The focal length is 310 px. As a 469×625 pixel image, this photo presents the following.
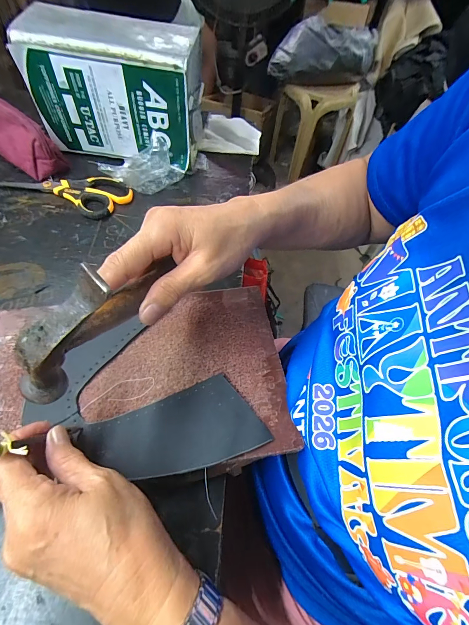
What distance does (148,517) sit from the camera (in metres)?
0.184

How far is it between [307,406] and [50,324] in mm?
186

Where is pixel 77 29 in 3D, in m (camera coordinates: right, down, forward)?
(-0.200, -0.357, 0.411)

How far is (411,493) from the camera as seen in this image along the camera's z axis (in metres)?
0.161

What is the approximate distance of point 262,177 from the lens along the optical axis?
5.860 ft

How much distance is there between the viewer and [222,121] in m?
0.599

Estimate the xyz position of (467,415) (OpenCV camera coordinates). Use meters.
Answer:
(0.114, 0.051, 0.153)

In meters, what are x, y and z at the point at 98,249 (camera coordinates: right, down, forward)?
(-0.183, -0.083, 0.422)

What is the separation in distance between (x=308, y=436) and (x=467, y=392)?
110mm

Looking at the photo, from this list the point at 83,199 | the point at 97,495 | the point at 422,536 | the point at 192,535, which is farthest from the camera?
the point at 83,199

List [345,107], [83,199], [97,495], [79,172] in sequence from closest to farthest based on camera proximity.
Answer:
[97,495] → [83,199] → [79,172] → [345,107]

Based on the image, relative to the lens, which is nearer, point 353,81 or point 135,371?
point 135,371

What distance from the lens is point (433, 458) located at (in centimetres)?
15.7

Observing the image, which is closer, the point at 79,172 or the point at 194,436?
the point at 194,436

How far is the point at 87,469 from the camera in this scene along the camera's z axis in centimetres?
19.8

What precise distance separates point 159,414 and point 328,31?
1565 mm

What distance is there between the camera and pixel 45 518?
0.163 meters

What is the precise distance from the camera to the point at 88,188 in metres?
0.472

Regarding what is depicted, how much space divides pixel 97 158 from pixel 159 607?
1.921 ft

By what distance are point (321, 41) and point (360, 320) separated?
4.828ft

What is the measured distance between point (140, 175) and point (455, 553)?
48.7 cm

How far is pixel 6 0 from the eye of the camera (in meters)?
1.868

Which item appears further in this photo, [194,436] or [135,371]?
[135,371]
